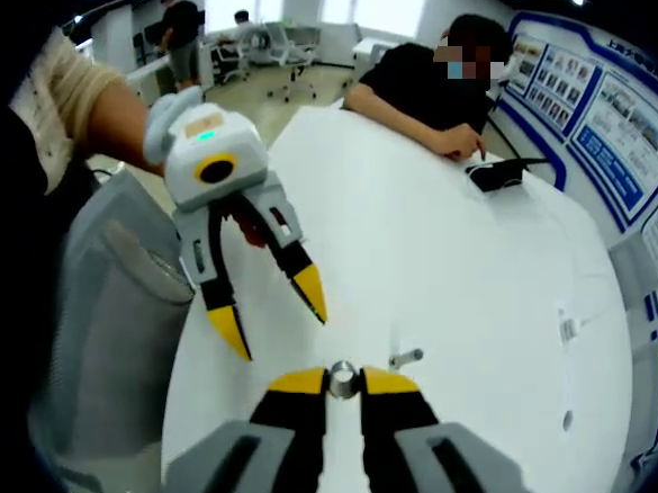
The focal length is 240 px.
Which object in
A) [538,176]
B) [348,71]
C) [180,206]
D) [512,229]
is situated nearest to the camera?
[180,206]

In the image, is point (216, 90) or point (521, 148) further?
point (216, 90)

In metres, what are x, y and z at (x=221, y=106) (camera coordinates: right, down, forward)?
(-1.292, -1.651, 2.229)

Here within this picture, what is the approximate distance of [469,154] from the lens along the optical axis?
1.423 feet

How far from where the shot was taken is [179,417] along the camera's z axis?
6.51 inches

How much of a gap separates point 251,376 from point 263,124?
2222 mm

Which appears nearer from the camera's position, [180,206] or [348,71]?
[180,206]

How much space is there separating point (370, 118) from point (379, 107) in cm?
3.9

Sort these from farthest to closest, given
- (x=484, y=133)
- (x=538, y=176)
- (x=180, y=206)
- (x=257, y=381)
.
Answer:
(x=484, y=133) → (x=538, y=176) → (x=257, y=381) → (x=180, y=206)

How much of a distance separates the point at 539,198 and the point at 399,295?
56.5cm

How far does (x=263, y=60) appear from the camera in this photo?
328.2 centimetres

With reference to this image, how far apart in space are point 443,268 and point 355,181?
0.195m

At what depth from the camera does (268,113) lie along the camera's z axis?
2.096 metres

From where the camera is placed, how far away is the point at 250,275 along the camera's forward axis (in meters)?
0.270

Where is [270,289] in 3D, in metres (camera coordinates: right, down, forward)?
(-0.067, 0.049, 0.262)

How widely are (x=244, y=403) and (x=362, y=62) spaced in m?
2.407

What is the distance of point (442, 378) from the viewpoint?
214mm

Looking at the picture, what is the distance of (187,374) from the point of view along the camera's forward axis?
19.6 centimetres

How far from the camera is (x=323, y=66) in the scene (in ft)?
11.314

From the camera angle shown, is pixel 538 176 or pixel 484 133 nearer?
pixel 538 176

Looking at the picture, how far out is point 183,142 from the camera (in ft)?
0.361

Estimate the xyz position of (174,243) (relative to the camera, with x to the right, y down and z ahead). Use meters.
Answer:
(-0.178, -0.005, 0.232)

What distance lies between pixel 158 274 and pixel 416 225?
15.23 inches
